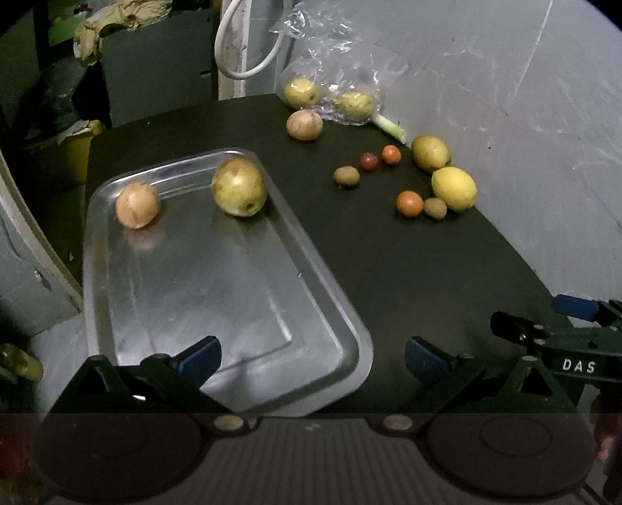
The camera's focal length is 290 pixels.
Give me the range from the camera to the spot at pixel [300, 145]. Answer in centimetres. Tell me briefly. The camera is separated from the spot at pixel [300, 145] by 38.2 centimetres.
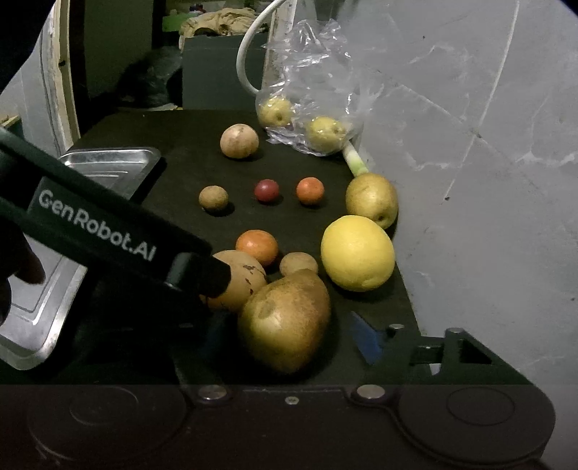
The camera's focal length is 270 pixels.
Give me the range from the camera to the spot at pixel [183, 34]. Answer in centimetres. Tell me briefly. The camera is separated from the spot at pixel [183, 34] by 108.8 centimetres.
